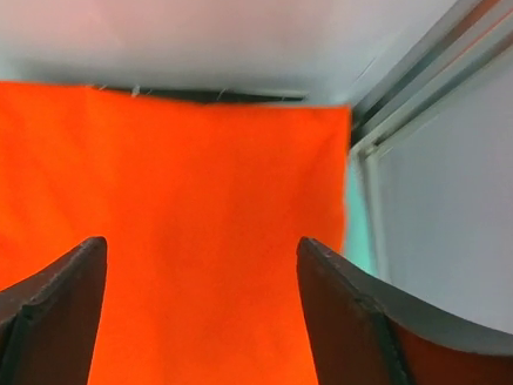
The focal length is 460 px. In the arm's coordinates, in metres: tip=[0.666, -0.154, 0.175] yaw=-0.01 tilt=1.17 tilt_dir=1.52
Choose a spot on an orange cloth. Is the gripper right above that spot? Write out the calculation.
Orange cloth: at (202, 196)
Where the gripper would land: (180, 285)
Error right in the image ≈ 0.012 m
Error up in the image ≈ 0.052 m
Image right, in the arm's axes = (cos(yaw), sin(yaw)) = (cos(-0.01), sin(-0.01)) = (1.000, -0.010)
Image up, in the arm's axes = (-sin(yaw), cos(yaw)) = (0.010, 1.000)
Move = error right × image right + error up × image up = 0.012 × (1.000, -0.010) + 0.052 × (0.010, 1.000) = (0.013, 0.052) m
New position = tip + move = (0.666, -0.154) + (0.013, 0.052) = (0.679, -0.102) m
Distance to move = √(0.013² + 0.052²) = 0.054 m
Lined up (within 0.02 m)? 0.054 ≥ 0.02, so no
